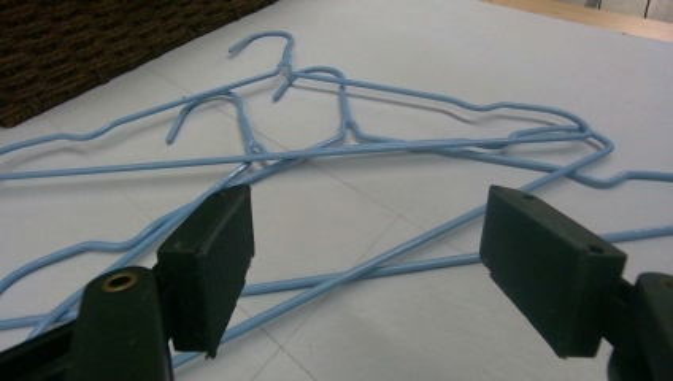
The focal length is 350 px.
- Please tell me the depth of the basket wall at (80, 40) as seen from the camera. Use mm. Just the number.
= 276
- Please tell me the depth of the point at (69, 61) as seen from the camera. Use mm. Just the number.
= 276
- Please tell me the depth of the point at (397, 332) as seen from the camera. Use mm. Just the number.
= 154
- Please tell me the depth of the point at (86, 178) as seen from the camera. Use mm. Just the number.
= 228
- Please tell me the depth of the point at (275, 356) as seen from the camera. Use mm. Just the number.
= 150
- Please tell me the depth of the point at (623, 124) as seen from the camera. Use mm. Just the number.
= 237
